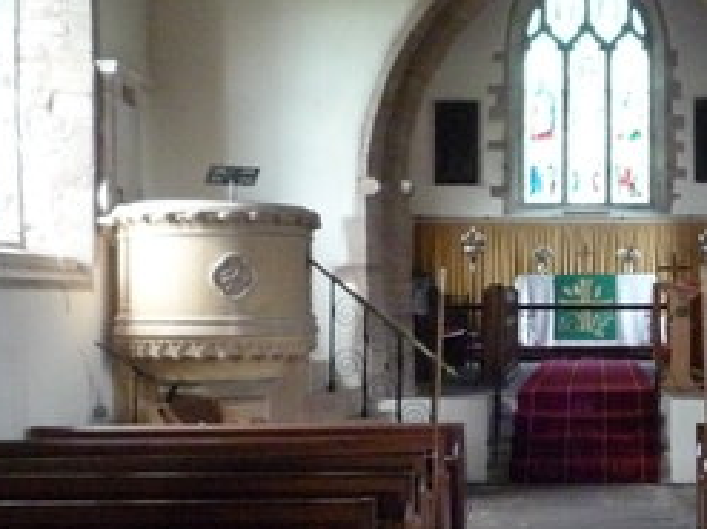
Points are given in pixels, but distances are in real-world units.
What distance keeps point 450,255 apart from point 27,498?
1139 centimetres

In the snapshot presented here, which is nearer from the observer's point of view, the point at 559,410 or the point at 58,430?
the point at 58,430

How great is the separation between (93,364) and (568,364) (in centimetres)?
651

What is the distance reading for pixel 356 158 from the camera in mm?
9522

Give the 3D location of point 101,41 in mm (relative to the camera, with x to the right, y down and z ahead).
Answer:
(-1436, -1292, 8555)

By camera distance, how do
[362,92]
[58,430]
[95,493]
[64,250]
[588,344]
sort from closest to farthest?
[95,493] → [58,430] → [64,250] → [362,92] → [588,344]

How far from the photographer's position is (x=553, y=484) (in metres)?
9.36

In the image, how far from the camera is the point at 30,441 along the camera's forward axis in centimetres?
606

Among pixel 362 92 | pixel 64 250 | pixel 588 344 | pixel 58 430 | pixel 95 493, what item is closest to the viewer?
pixel 95 493

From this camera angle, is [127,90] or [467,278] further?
[467,278]

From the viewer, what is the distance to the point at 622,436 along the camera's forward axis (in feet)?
32.6

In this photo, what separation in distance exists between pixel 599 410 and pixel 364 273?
2148 millimetres

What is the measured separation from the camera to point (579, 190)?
16.1 m

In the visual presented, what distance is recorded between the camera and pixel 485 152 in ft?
52.3

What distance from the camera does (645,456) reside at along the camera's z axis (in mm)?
9683

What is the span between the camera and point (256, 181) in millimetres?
9449

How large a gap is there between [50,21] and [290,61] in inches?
72.1

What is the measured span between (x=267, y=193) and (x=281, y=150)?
299 millimetres

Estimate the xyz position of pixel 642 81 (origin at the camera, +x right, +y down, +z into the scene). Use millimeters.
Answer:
(3263, -2081, 15928)

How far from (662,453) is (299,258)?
3337 millimetres

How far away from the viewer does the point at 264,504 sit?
3.99 m

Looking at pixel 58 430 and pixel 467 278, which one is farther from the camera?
pixel 467 278

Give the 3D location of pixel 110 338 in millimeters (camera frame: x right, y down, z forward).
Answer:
(-1316, 408, 8115)
